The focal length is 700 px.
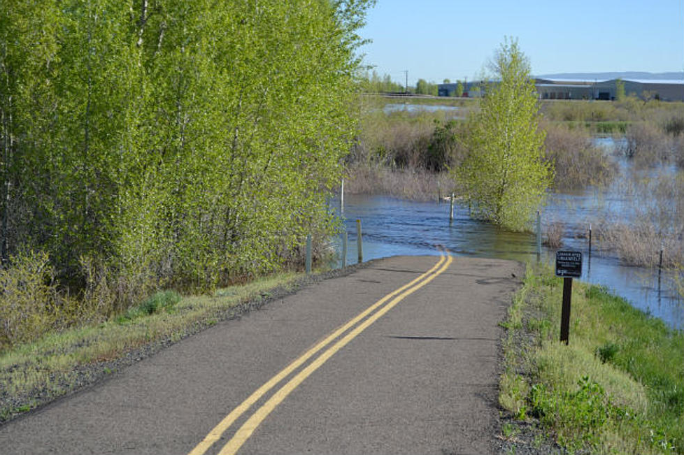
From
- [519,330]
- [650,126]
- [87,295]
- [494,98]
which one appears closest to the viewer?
[519,330]

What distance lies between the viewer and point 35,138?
1855cm

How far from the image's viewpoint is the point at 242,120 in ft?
59.2

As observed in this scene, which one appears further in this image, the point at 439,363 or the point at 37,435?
the point at 439,363

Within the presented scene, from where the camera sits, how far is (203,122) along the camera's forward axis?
17.0 metres

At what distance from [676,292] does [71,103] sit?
18.2 m

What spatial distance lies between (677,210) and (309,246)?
17.8m

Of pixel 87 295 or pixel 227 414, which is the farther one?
pixel 87 295

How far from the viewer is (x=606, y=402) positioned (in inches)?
311

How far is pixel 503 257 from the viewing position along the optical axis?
27.1 m

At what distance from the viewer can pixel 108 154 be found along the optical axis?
16594 mm

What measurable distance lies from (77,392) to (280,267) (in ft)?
46.5

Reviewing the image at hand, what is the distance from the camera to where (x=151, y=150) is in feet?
55.6

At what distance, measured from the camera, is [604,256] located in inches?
1102

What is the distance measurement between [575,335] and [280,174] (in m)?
9.36

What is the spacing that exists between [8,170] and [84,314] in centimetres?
647

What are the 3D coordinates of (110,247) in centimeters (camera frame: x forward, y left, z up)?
(1734, 575, -50)

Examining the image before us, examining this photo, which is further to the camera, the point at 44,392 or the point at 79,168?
the point at 79,168

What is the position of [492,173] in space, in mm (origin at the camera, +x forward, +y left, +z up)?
(36844, -7900, 2836)

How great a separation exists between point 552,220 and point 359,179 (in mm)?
20129

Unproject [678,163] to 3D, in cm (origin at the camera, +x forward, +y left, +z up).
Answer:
(5250, -2527, 478)

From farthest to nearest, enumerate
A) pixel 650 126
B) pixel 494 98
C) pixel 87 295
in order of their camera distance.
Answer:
1. pixel 650 126
2. pixel 494 98
3. pixel 87 295

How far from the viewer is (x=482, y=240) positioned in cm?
3197
